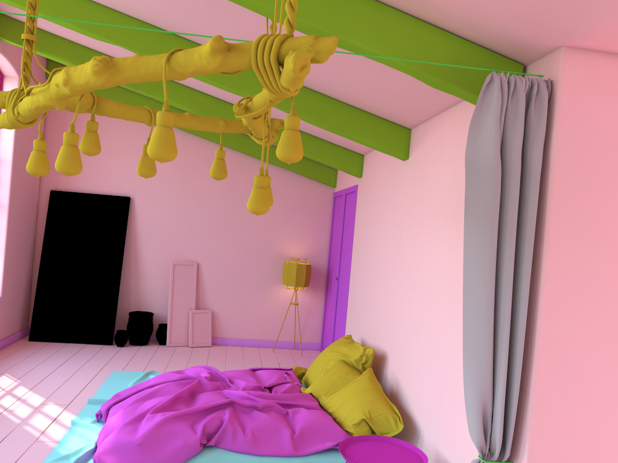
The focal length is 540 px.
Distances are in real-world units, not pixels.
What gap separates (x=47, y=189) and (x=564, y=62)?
748 centimetres

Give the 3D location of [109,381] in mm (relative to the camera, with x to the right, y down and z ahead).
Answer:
(-2273, 1638, 6098)

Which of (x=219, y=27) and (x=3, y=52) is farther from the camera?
(x=3, y=52)

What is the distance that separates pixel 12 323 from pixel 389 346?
5431mm

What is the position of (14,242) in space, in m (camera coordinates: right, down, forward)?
(-4.01, 0.07, 7.27)

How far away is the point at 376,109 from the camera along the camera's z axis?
15.7ft

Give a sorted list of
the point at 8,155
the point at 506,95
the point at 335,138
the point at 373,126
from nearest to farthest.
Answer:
the point at 506,95, the point at 373,126, the point at 335,138, the point at 8,155

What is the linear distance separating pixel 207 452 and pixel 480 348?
226cm

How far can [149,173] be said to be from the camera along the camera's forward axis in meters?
2.78

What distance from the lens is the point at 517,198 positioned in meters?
2.74

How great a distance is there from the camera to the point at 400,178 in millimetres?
5221

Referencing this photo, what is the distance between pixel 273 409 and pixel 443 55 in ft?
9.83

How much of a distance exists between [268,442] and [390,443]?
3.03 ft

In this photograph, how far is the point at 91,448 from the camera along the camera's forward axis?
4.18 metres

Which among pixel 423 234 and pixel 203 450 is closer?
pixel 203 450

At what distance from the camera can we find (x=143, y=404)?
4.53 meters

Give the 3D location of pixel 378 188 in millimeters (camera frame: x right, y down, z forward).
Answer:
(776, -554, 6011)

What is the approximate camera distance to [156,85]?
6446 millimetres

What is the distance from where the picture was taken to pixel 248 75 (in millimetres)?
4793

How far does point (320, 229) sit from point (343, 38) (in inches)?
230

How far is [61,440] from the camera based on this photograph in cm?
440

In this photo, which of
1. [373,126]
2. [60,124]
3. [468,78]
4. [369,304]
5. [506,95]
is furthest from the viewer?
[60,124]

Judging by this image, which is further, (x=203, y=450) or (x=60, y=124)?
(x=60, y=124)
